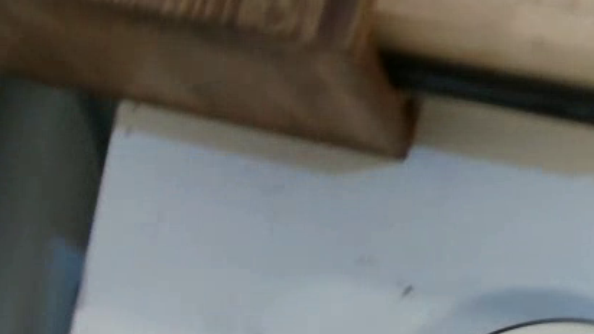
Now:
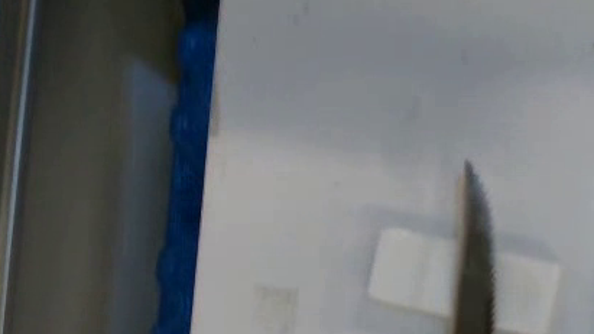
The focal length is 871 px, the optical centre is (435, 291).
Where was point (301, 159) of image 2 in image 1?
[144, 329]
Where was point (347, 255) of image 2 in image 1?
out of view
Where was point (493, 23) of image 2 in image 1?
[291, 239]
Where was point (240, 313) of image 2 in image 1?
out of view
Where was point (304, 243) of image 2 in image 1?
out of view
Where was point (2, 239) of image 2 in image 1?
out of view
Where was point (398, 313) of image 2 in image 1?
out of view
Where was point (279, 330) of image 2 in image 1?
out of view
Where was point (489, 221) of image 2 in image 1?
out of view
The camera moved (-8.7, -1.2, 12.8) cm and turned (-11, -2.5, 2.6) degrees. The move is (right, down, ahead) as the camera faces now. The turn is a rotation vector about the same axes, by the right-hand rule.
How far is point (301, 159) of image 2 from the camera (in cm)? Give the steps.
Match in image 1: (144, 329)
Lens distortion: small
With the camera's turn undone = (144, 329) rotated by (11, 2.5, -2.6) degrees = (182, 174)
Disparity in x = 182 - 301 = -119 px
Pixels from centre = 182 - 435 = -253 px
Depth = (focal length * move right - pixels from centre * move ahead) / disparity = (871 * (-8.7) - (-253) * 12.8) / (-119) = (-7577.7 - (-3238.4)) / (-119) = -4339.3 / (-119) = 36.5 cm
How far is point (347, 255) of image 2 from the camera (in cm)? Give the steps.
Match in image 1: out of view, so can't triangulate
Estimated depth: about 36.6 cm
